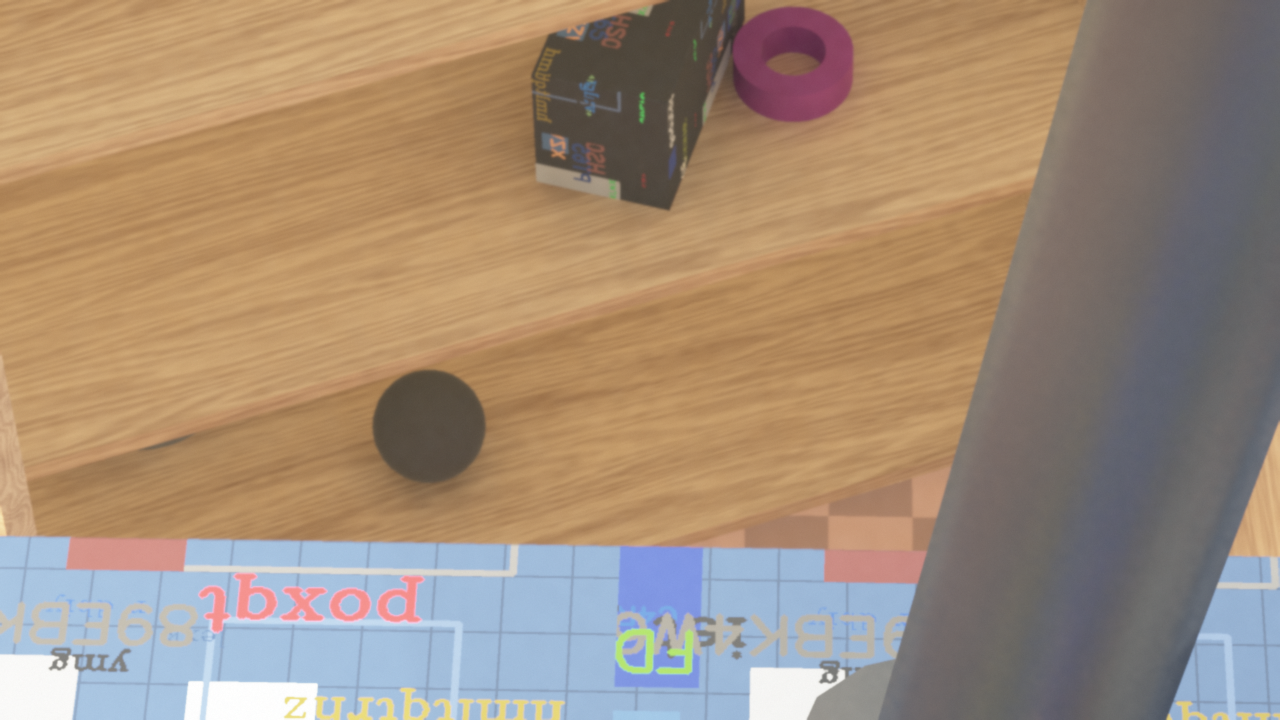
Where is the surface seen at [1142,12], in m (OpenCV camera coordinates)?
(0.091, -0.063, 0.851)

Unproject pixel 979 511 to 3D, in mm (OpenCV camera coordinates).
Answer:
(71, 32, 977)

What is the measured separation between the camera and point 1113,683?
99.9cm

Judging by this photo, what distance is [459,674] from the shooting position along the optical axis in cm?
134.0

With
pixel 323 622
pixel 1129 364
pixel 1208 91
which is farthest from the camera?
pixel 323 622

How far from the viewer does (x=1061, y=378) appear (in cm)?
92.7

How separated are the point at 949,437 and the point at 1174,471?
4.854 feet

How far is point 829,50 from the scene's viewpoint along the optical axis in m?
2.282

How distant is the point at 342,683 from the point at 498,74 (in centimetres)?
99.0

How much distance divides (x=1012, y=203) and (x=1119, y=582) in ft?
5.097

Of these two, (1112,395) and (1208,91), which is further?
(1112,395)

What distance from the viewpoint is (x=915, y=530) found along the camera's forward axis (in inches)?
94.16

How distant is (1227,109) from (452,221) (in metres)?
1.405

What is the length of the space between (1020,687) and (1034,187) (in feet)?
0.434

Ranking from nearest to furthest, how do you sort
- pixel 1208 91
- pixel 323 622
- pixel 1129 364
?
pixel 1208 91
pixel 1129 364
pixel 323 622

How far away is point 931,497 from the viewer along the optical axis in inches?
94.66

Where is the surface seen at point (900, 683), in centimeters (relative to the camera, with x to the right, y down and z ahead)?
(5.8, 7.2, 104.6)

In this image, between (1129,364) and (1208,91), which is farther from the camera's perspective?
(1129,364)

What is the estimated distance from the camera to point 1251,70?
0.843m

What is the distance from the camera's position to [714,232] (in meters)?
2.236

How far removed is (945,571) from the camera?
1.000 metres

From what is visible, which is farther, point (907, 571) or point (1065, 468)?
point (907, 571)

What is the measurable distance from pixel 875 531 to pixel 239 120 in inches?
15.37
